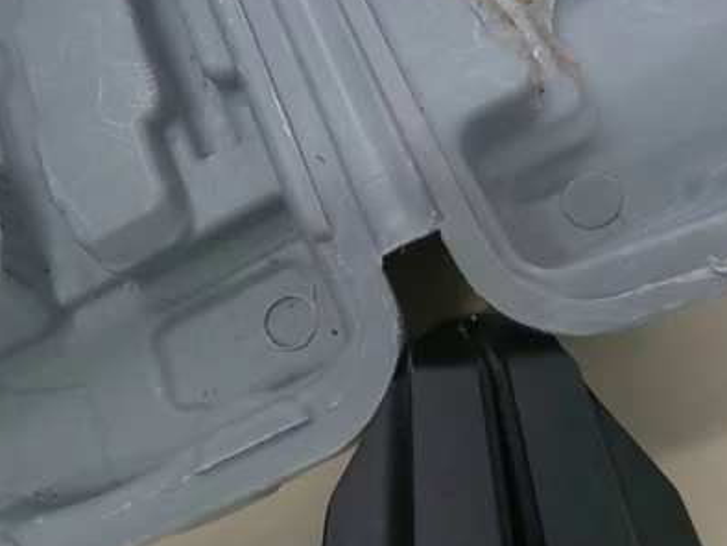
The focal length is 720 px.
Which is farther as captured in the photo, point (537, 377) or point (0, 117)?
point (0, 117)

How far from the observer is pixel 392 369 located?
81mm

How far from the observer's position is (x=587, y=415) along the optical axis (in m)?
0.071

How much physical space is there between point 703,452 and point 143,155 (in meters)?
0.086

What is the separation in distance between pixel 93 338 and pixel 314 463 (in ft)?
0.154

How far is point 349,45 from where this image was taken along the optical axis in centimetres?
9.5

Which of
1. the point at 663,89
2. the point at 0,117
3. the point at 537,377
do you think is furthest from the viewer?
the point at 0,117

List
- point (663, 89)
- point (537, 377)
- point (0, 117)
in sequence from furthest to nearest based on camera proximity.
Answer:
point (0, 117) > point (663, 89) > point (537, 377)

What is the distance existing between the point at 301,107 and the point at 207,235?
2.4 centimetres

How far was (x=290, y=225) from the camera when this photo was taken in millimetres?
104

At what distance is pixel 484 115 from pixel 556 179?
1.5cm

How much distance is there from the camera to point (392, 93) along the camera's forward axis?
0.091 m

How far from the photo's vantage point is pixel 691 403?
9.1cm

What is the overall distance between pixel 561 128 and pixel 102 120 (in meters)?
0.067

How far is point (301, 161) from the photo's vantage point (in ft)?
0.300

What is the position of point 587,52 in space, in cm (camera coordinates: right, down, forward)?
(3.2, -3.1, 10.0)

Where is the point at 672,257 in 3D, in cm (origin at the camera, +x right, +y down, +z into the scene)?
(3.5, -0.2, 8.0)

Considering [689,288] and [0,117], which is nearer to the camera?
[689,288]

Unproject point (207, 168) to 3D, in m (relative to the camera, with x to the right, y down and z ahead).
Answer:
(-0.023, -0.015, 0.108)

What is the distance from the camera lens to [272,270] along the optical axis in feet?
0.340

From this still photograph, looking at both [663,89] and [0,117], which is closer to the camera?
[663,89]

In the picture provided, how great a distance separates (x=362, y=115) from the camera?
3.61 inches

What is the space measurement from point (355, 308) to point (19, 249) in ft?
0.194
